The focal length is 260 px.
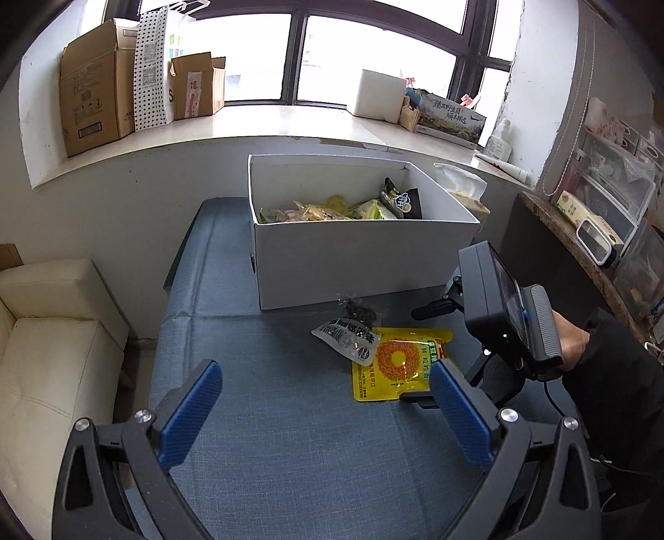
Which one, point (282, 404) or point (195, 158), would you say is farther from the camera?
point (195, 158)

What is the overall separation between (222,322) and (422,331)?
0.234 metres

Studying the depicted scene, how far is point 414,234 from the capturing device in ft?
0.889

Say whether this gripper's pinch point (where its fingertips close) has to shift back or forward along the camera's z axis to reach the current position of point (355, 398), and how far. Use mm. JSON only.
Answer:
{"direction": "forward", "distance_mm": 108}

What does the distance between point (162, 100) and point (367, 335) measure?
76.7cm

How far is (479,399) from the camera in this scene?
7.4cm

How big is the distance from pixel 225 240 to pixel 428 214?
0.334 meters

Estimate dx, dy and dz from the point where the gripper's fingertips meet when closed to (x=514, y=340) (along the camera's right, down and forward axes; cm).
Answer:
(12.9, 0.2, 0.9)

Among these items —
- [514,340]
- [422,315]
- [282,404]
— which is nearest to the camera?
[514,340]

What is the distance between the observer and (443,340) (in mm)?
275

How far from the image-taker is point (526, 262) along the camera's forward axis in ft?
2.730

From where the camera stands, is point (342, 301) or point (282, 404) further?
point (342, 301)

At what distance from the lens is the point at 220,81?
0.579 m

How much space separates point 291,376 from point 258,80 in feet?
3.303

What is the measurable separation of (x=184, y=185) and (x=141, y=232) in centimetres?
17.4

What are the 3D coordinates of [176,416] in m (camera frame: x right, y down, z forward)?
(-0.050, 0.043, 0.066)

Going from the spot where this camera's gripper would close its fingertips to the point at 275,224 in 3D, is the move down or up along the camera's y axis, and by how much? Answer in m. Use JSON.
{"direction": "up", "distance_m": 0.090}

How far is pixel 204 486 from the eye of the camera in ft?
0.504

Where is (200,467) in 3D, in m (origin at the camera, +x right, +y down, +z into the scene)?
(-0.113, 0.160, 0.165)

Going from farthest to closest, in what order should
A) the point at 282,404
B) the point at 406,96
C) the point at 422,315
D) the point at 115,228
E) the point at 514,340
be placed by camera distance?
the point at 406,96 > the point at 115,228 > the point at 422,315 > the point at 282,404 > the point at 514,340

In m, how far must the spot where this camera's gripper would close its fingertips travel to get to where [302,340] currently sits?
0.151

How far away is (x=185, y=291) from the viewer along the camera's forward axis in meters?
0.296

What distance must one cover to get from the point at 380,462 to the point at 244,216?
42.4 cm

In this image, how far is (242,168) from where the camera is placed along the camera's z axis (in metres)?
0.437

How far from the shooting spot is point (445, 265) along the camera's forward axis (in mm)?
336

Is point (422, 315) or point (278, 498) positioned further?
point (422, 315)

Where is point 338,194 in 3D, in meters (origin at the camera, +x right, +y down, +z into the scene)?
(0.019, -0.164, 0.429)
